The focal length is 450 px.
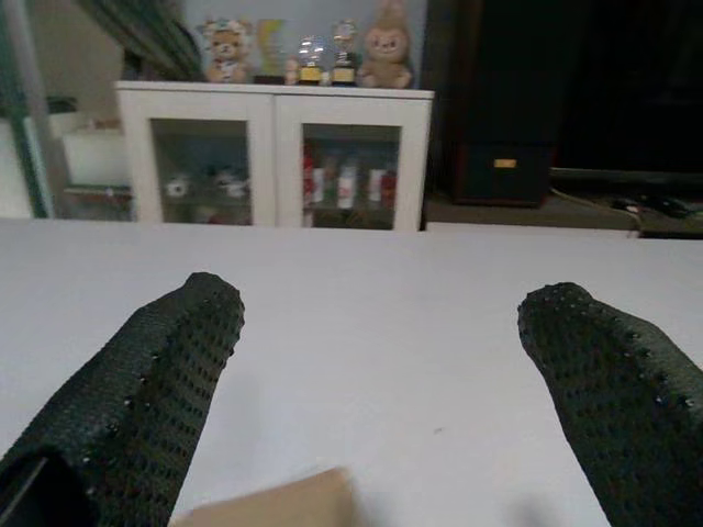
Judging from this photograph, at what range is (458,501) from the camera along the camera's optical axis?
21.6 centimetres

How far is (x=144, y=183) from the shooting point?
1.066m

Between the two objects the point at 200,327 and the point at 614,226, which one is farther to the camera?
the point at 614,226

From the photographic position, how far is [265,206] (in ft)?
3.577

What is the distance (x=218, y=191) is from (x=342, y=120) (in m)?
0.344

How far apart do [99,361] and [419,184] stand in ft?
3.419

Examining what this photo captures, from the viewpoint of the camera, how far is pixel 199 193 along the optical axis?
1089 mm

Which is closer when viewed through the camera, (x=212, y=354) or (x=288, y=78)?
(x=212, y=354)

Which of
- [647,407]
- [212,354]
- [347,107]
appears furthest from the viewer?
[347,107]

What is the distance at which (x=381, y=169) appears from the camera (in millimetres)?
1063

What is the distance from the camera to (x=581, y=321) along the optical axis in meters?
0.083

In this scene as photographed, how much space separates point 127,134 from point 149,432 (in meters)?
1.120

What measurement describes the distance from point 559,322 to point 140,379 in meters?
0.078

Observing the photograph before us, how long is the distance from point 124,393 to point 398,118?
1.020m

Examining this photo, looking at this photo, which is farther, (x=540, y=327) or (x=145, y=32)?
(x=145, y=32)

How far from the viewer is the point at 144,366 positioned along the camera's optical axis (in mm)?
66

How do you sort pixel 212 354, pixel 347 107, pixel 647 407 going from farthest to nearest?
1. pixel 347 107
2. pixel 212 354
3. pixel 647 407

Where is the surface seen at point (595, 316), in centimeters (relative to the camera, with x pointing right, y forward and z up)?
(4.6, 8.1, -1.0)

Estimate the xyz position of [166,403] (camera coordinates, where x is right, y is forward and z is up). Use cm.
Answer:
(-2.8, 7.1, -2.2)

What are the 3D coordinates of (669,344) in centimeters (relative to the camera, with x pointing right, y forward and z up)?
(5.3, 7.2, -1.4)

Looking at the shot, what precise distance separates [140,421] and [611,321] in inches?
3.07

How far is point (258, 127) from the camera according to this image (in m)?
1.021

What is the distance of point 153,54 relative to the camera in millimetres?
1281
